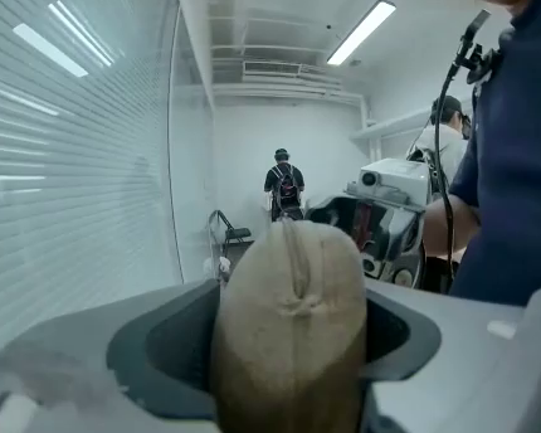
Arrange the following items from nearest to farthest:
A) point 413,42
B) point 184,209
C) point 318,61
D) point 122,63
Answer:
point 122,63, point 184,209, point 413,42, point 318,61

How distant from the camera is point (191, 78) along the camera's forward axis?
1.25m

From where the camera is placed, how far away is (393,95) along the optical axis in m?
2.54

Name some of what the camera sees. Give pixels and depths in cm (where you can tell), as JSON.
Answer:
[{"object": "case", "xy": [292, 296]}, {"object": "distant person", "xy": [283, 186], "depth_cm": 247.3}]

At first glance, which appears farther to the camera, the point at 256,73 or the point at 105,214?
the point at 256,73

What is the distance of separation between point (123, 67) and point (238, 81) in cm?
290.5

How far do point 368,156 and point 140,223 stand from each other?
13.859ft

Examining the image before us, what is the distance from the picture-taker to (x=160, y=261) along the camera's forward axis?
0.76m

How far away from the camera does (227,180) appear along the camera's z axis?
123.18 inches

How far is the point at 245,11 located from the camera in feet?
4.96

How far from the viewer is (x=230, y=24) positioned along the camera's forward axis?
1.77 metres

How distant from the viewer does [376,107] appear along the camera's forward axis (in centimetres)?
297.8

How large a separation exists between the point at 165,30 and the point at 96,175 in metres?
0.86

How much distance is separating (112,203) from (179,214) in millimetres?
603

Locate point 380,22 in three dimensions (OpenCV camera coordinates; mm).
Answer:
(1133, -1900, 1146)

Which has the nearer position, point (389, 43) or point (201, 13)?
point (201, 13)

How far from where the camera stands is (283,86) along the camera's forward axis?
2.62 meters

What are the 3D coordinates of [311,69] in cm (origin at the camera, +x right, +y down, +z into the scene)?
(71.7, -249.9, 264.4)
